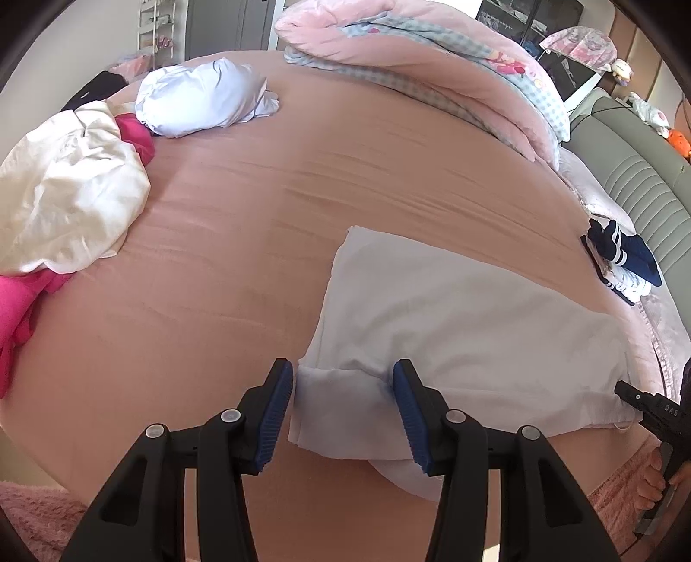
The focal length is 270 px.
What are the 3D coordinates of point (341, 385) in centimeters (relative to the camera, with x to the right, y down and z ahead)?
(0.0, 4.3, 12.3)

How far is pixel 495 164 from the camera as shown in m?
0.426

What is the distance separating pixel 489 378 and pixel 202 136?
388 mm

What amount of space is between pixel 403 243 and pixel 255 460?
0.563 feet

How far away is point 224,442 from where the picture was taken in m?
0.062

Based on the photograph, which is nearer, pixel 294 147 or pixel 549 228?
pixel 294 147

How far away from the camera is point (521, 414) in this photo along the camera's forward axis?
0.449ft

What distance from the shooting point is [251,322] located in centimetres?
15.1

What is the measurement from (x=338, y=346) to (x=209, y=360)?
0.073 meters

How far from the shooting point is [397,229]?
228 millimetres

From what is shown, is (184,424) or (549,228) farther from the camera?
(549,228)

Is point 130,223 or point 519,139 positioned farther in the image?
point 519,139

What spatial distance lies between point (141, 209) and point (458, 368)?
0.266 m

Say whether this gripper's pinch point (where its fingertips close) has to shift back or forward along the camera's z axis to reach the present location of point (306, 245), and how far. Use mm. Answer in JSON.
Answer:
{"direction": "forward", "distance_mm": 63}

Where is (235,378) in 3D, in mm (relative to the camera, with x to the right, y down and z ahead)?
(-58, 45, 131)

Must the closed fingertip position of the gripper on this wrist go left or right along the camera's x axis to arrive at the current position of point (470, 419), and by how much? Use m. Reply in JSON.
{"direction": "right", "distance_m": 0.042}

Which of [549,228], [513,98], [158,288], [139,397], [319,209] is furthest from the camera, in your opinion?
[513,98]

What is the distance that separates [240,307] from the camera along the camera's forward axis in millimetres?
155

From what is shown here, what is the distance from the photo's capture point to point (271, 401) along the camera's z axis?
3.34 inches

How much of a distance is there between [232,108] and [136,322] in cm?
27.3

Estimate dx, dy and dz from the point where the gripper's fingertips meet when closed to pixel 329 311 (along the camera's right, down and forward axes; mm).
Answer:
(-7, -26, 23)

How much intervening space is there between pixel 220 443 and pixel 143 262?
0.159m

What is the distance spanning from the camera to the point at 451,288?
17.4cm

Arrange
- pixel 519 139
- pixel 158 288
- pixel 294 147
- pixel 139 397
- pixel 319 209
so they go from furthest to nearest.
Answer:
pixel 519 139
pixel 294 147
pixel 319 209
pixel 158 288
pixel 139 397

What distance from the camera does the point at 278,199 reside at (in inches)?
8.52

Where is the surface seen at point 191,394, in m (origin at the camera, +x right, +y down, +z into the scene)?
(-0.081, 0.053, 0.120)

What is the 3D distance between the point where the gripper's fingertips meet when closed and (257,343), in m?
0.050
